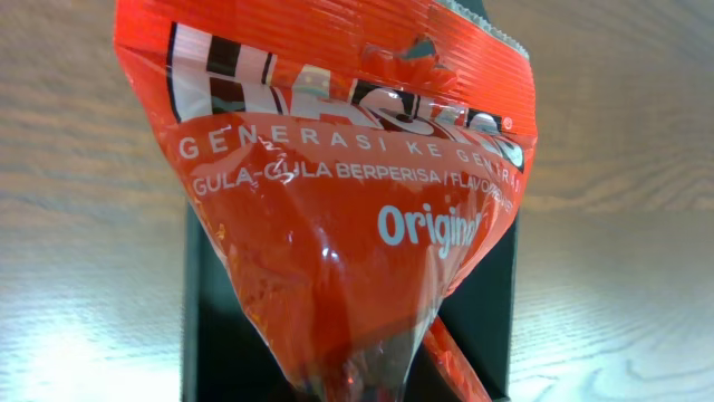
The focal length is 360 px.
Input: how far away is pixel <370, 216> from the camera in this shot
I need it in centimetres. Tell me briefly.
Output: Looks like 9.0 cm.
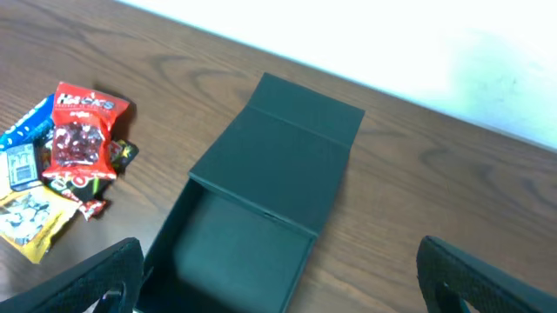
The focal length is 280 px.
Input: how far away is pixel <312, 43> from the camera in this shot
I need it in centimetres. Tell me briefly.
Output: Looks like 50.3 cm.
